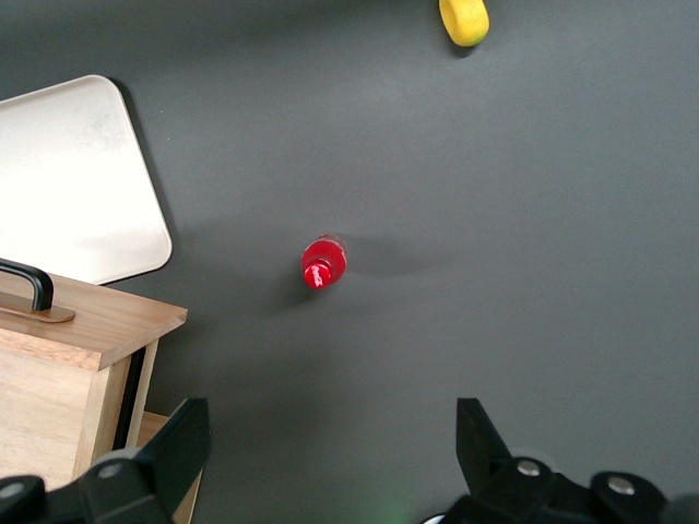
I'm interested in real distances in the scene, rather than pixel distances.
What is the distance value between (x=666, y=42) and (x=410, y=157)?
0.378 metres

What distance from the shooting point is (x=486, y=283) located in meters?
0.613

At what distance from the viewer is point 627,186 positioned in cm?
59.3

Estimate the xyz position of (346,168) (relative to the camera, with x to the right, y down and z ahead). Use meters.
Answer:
(-0.011, -0.131, 0.588)

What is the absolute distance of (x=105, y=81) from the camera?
1.866 ft

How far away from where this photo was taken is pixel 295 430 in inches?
25.39

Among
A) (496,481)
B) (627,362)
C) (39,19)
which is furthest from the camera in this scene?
(627,362)

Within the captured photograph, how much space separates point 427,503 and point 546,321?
0.343 m

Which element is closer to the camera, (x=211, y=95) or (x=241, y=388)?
(x=211, y=95)

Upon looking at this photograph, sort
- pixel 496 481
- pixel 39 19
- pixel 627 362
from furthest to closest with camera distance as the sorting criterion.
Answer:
pixel 627 362
pixel 39 19
pixel 496 481

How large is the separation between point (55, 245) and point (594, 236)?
778mm

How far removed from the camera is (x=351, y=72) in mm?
570

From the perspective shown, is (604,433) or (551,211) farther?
(604,433)

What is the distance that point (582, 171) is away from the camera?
590 mm

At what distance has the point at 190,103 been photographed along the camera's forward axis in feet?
1.884

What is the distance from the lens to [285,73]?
0.569 metres

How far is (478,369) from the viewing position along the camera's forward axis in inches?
24.89

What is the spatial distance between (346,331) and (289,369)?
104 millimetres

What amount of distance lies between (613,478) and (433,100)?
55.6 centimetres

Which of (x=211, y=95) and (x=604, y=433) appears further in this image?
(x=604, y=433)

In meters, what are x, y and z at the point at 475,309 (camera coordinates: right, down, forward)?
(0.178, 0.069, 0.618)

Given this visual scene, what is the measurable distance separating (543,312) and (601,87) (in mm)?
324

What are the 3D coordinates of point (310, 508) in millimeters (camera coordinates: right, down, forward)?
(-69, 391, 664)
